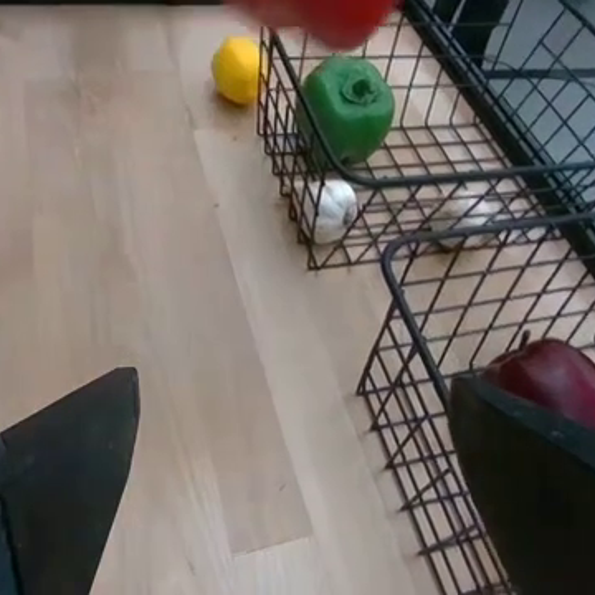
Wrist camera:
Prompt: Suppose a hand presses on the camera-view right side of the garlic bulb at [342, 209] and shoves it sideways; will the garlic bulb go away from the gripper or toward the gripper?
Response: toward the gripper

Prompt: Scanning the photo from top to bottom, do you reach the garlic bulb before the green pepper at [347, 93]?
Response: no

